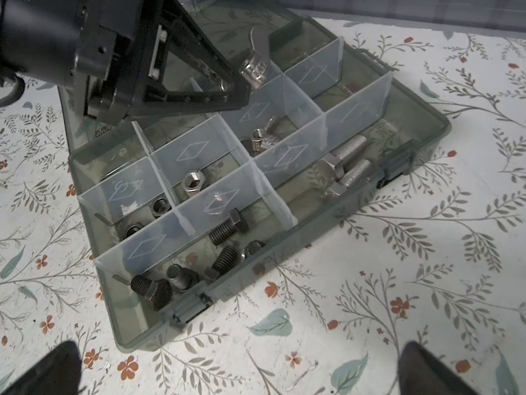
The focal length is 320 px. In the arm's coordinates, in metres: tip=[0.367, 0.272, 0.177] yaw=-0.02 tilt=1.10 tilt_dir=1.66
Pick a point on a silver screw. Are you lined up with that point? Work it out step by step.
Silver screw: at (337, 192)
Where the gripper would land, going straight down: (283, 394)
Offset right in the image ≈ 0.058 m
Offset up in the image ≈ 0.130 m
Image right, in the arm's axes = (cos(yaw), sin(yaw)) = (cos(-0.02), sin(-0.02)) = (1.000, -0.020)
Image up, in the arm's axes = (-sin(yaw), cos(yaw)) = (0.020, 1.000)
Move = offset right * image right + offset up * image up = 0.058 * (1.000, -0.020) + 0.130 * (0.020, 1.000) = (0.061, 0.129) m
New position = tip + move = (0.367, 0.272) + (0.061, 0.129) = (0.428, 0.401) m
Length of the move = sqrt(0.061^2 + 0.129^2) = 0.143 m
Lined up (within 0.02 m)? 0.143 >= 0.02, so no
